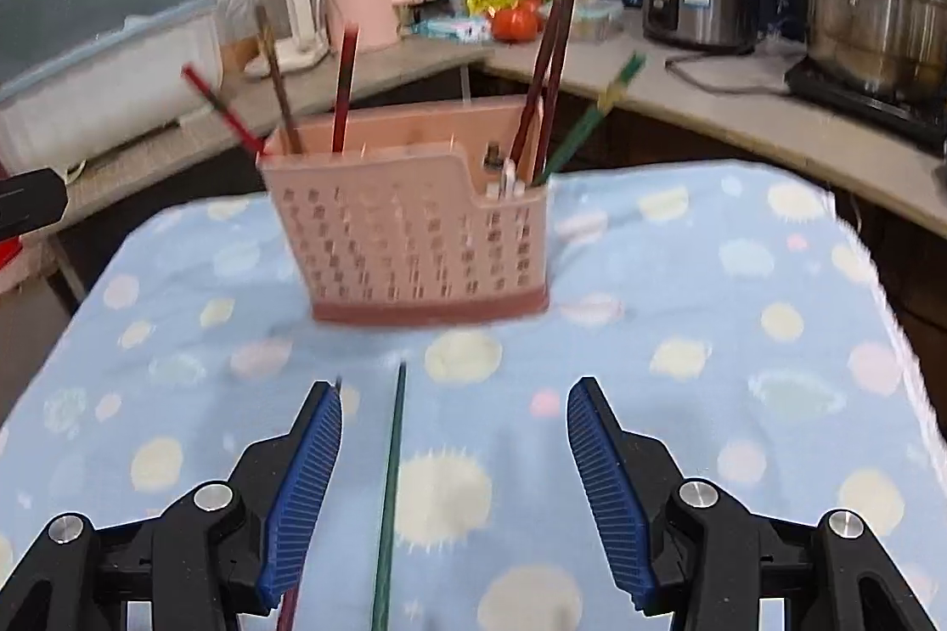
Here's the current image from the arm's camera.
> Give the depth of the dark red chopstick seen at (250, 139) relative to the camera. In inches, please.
12.3 inches.
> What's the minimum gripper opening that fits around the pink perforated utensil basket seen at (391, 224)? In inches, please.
7.1 inches.
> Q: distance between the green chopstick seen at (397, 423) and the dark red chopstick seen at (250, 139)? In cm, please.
20.3 centimeters.
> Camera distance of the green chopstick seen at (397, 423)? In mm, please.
323 millimeters.
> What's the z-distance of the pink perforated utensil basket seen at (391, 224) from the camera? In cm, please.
34.2 centimeters.
